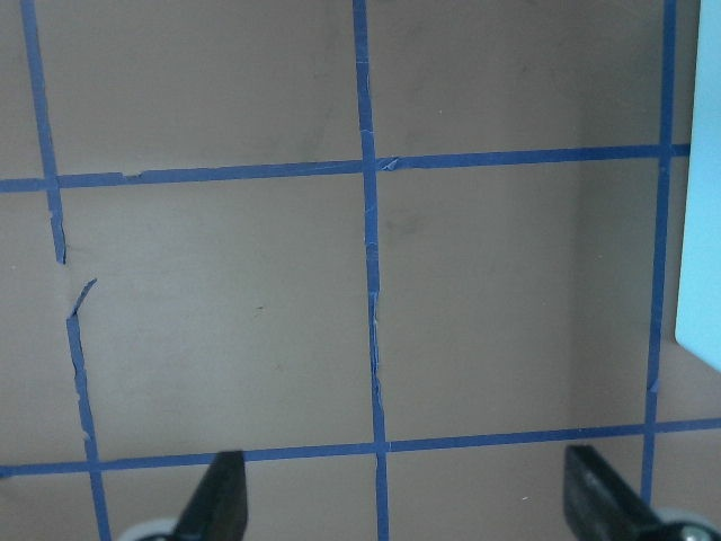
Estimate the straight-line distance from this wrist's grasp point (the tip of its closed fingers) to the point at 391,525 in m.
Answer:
0.360

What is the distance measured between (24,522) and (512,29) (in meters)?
0.584

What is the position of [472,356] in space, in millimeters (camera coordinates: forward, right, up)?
(447, 93, -73)

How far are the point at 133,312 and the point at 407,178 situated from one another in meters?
0.248

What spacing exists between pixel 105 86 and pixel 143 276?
0.485 feet

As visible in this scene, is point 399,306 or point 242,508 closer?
point 242,508

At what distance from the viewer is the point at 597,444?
0.467 meters

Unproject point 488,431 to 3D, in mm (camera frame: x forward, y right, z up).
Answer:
(461, 110, -141)

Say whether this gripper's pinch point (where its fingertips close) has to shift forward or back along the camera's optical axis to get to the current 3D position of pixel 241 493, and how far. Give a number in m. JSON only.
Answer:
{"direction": "back", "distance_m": 0.020}

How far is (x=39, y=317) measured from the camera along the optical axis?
1.398ft

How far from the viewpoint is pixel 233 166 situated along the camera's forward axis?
0.409 meters

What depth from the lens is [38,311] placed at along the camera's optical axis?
0.425 m

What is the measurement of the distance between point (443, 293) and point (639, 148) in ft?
0.638

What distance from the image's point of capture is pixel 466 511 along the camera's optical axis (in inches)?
18.69

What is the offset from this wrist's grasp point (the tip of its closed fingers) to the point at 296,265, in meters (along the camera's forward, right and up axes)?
(0.266, -0.065, 0.062)

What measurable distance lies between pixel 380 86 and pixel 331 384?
24.6cm

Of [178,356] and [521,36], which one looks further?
[178,356]

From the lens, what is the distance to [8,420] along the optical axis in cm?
44.2

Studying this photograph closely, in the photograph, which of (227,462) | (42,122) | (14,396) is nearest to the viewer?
(227,462)

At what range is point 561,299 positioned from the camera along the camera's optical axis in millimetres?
440

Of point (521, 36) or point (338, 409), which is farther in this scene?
point (338, 409)

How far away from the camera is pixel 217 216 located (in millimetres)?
416

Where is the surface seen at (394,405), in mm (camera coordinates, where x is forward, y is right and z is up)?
(453, 28, -116)

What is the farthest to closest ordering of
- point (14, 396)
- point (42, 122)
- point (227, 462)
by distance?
point (14, 396) > point (42, 122) > point (227, 462)

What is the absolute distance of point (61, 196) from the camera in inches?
16.07

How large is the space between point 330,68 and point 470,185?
14.1cm

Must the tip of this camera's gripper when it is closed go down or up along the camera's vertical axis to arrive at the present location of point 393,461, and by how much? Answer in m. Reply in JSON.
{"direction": "down", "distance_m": 0.111}
